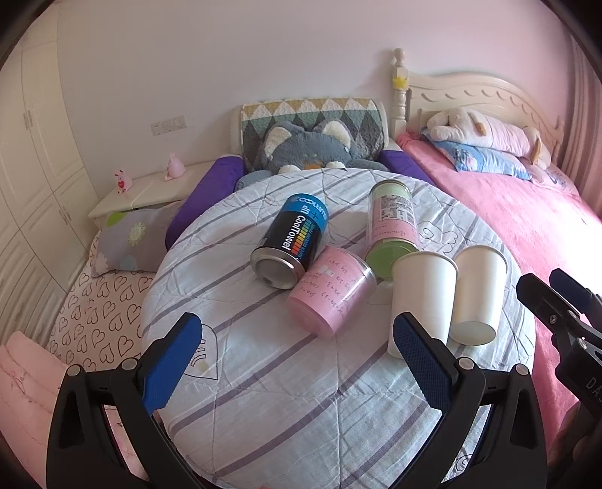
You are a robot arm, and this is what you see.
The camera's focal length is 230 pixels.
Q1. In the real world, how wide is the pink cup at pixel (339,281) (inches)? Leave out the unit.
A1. 2.2

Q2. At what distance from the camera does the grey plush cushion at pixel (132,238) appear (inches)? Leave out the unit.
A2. 34.7

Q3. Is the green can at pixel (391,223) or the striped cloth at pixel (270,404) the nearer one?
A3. striped cloth

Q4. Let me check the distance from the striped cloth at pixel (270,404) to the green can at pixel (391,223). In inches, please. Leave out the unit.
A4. 8.7

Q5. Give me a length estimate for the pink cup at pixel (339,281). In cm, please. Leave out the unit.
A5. 8.5

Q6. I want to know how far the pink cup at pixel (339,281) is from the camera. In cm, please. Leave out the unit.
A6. 20.0

